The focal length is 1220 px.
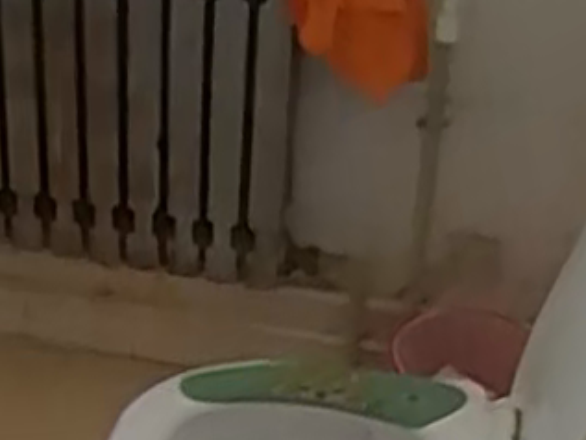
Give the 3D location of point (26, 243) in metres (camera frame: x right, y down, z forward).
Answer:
(-0.409, 0.035, 1.903)

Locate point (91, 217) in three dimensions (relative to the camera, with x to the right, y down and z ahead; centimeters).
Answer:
(-30.2, -0.4, 185.2)

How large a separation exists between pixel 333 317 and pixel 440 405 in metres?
0.548

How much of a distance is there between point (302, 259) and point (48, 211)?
1.299 ft

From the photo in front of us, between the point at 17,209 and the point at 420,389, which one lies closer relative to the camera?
the point at 420,389

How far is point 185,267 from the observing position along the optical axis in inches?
77.64

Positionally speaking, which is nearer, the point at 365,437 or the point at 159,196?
the point at 365,437

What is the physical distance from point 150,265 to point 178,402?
0.556 meters

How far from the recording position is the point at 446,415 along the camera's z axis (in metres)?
1.437

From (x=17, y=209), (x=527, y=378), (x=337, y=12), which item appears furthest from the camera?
(x=17, y=209)

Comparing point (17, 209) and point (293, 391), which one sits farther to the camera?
point (17, 209)

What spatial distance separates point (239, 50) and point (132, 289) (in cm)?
50.1

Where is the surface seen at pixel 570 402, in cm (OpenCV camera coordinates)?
(30.8, 20.3, 134.4)

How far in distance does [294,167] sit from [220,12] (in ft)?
1.292

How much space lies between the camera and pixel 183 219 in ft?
6.296

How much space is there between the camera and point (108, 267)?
77.41 inches

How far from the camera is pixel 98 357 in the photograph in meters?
2.015

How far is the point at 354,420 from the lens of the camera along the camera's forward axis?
1459 mm

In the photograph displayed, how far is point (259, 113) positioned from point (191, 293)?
13.48 inches

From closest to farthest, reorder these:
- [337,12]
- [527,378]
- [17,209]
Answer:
[527,378] < [337,12] < [17,209]

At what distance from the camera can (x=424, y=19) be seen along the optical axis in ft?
5.882

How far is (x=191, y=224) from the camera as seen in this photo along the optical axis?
191.8 cm

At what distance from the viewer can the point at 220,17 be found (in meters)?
1.633
